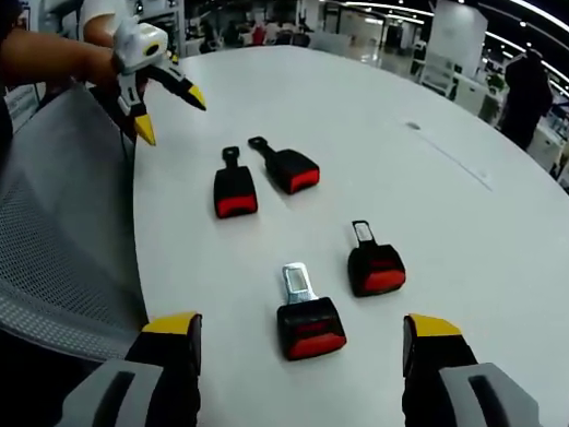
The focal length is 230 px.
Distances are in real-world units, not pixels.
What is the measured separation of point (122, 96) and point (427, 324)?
16.08 inches

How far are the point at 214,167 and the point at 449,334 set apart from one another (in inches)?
13.78

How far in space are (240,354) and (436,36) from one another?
5.323 metres

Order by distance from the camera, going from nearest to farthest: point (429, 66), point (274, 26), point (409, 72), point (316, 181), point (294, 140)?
point (316, 181)
point (294, 140)
point (429, 66)
point (409, 72)
point (274, 26)

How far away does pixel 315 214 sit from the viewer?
0.285m

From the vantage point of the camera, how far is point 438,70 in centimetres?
220.4

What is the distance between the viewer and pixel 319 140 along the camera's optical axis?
16.11 inches

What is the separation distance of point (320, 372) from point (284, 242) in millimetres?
142

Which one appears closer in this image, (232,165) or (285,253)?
(285,253)

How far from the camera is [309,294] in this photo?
0.675ft

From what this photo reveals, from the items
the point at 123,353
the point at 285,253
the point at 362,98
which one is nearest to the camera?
the point at 123,353

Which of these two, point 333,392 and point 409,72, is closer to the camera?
point 333,392

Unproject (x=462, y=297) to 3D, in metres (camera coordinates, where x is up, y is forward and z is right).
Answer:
(-0.101, 0.200, 0.207)

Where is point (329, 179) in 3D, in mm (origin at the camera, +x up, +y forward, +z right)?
(49, 331, 65)

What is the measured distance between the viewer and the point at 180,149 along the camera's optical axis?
0.386 meters

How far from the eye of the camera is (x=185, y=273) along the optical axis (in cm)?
22.3

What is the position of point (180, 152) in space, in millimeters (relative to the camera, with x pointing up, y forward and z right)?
(108, 378, -187)

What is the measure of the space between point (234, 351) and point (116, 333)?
113 millimetres

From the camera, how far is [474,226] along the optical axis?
0.899ft

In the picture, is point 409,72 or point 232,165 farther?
point 409,72

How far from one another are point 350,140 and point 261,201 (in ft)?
0.755

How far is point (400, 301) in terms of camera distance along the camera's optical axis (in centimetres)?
20.5

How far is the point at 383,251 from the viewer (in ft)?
0.700
